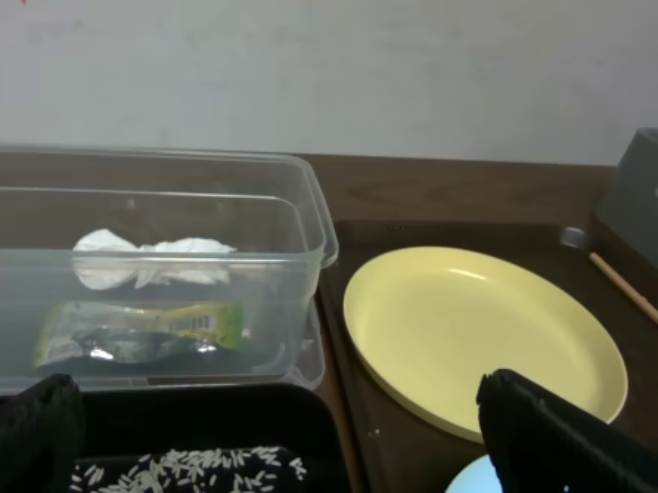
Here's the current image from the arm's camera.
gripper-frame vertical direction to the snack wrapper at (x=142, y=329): down
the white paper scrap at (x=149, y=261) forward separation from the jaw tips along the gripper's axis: 143 mm
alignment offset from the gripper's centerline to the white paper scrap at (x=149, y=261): left: 66 mm; down: 52 mm
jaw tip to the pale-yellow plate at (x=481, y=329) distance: 299 mm
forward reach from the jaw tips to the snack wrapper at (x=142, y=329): 156 mm
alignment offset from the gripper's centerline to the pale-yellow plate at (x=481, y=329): right: 149 mm; down: 149 mm
